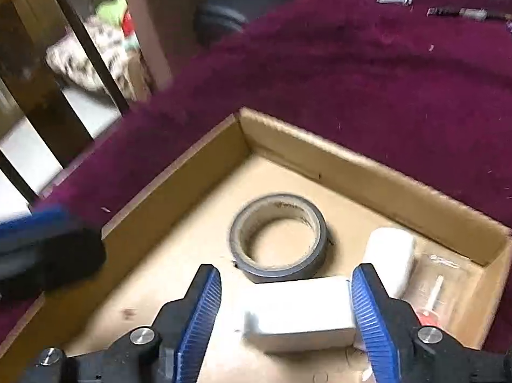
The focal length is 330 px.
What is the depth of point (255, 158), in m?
0.255
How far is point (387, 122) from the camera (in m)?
0.259
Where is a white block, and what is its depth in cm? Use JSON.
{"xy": [297, 315], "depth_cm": 13.5}
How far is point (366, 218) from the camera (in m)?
0.204
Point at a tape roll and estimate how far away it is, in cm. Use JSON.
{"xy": [282, 205], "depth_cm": 20.8}
